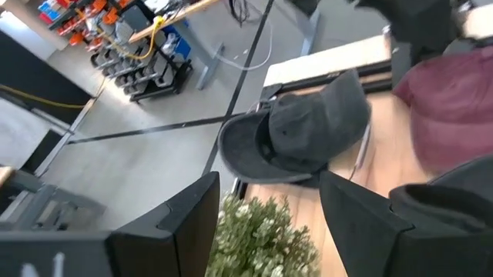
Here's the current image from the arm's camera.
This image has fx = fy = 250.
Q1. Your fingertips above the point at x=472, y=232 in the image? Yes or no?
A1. Yes.

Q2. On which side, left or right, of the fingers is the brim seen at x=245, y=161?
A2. Left, judging by the image.

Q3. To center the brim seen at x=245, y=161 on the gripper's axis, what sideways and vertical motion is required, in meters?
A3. Move 0.017 meters left and 0.142 meters down.

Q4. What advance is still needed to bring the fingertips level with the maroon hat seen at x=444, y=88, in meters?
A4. Around 0.310 meters forward.

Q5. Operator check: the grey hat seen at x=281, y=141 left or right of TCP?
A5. The answer is right.

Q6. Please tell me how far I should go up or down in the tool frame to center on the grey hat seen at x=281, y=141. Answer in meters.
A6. It's 0.112 meters down in the gripper's frame.

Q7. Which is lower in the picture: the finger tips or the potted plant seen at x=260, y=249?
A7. The potted plant seen at x=260, y=249 is lower in the picture.

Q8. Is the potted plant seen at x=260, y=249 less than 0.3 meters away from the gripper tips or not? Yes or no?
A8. yes

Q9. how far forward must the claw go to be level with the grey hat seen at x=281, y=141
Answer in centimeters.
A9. 36.3 centimeters along the approach axis.

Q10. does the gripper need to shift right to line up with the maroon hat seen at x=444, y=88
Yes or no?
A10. yes

